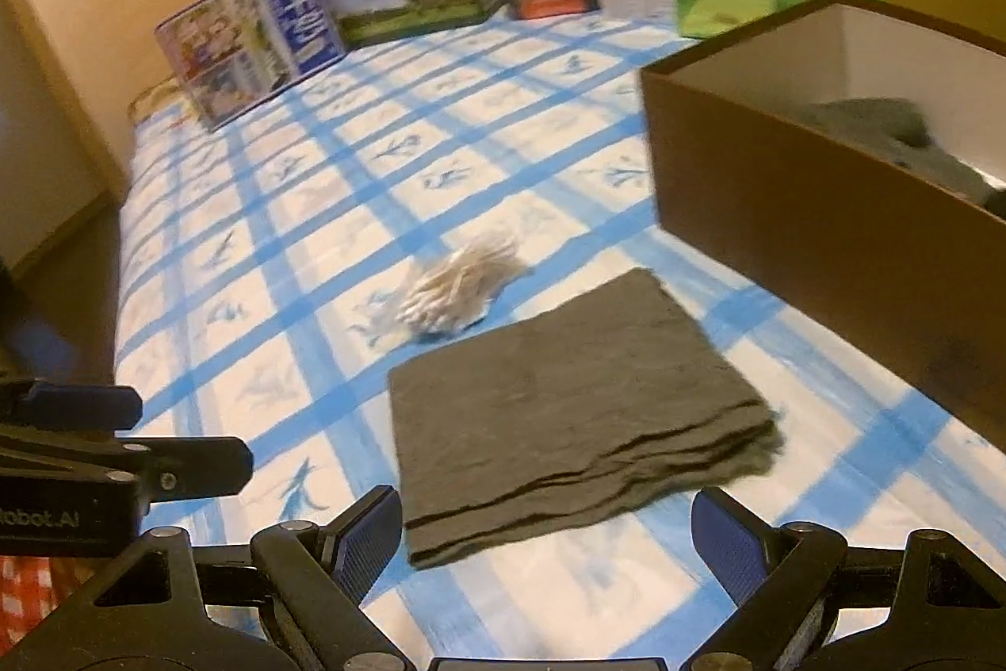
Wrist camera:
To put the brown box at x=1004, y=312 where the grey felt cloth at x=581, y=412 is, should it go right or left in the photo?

left

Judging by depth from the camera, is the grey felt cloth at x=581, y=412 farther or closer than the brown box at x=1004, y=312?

farther

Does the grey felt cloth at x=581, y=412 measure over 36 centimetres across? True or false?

false

